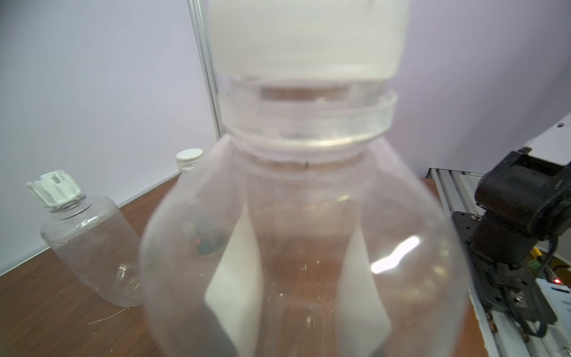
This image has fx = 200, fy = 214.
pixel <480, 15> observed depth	37.7 cm
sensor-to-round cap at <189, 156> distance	27.8 cm
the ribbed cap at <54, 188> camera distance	20.7 cm
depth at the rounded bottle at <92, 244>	23.0 cm
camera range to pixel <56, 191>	20.8 cm
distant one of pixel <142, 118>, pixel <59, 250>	Pixel <142, 118>
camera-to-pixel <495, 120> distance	44.3 cm
